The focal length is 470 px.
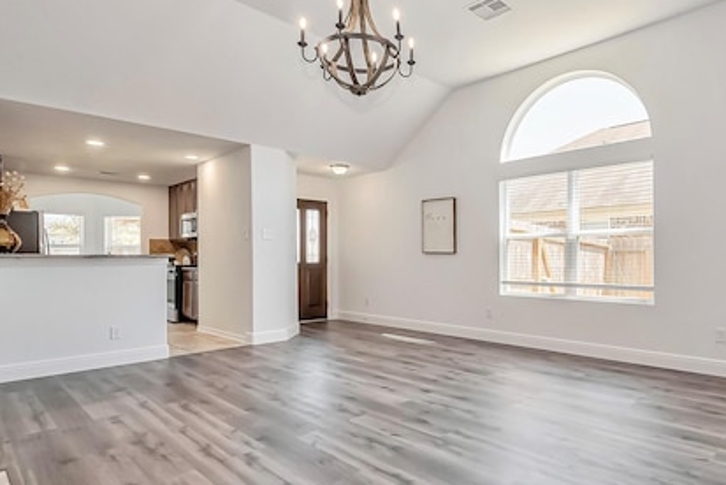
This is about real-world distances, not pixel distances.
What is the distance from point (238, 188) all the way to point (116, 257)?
171cm

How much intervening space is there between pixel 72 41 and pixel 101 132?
1.46m

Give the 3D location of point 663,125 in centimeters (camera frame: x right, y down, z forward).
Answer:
(287, -112, 412)

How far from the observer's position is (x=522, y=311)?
5314 millimetres

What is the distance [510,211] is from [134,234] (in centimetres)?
676

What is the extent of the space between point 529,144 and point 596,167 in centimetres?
98

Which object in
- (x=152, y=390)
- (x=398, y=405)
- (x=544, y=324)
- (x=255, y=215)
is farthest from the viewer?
(x=255, y=215)

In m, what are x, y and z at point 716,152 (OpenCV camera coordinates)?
(3.16, -0.81, 3.77)

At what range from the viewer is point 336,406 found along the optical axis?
3408 mm

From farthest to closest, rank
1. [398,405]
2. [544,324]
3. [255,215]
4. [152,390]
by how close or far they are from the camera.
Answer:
[255,215] > [544,324] > [152,390] > [398,405]

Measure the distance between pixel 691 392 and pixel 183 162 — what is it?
676 cm

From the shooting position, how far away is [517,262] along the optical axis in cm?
551

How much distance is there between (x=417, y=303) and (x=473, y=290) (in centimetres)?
107

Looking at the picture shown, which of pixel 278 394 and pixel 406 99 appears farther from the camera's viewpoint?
pixel 406 99

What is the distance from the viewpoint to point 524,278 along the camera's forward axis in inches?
213

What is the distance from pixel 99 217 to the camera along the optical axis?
29.2ft

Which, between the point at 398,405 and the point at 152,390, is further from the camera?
the point at 152,390

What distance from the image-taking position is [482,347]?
5.37 m

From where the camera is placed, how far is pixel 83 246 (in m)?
8.81

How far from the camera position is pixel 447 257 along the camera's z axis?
248 inches

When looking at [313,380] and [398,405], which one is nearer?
[398,405]

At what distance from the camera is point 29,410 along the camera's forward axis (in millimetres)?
3697

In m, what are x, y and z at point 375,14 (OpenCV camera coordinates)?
(0.15, -2.05, 4.37)
